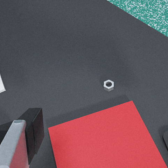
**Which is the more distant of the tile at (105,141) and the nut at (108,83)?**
Probably the nut.

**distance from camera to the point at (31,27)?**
It's roughly 27.3 cm from the lens.

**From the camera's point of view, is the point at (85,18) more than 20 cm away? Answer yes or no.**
yes

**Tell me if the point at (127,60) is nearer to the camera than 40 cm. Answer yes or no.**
yes

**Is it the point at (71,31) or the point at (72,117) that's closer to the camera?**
Should be the point at (72,117).

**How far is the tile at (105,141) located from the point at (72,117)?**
roughly 3.9 cm

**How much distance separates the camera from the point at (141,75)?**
Around 21.4 cm.

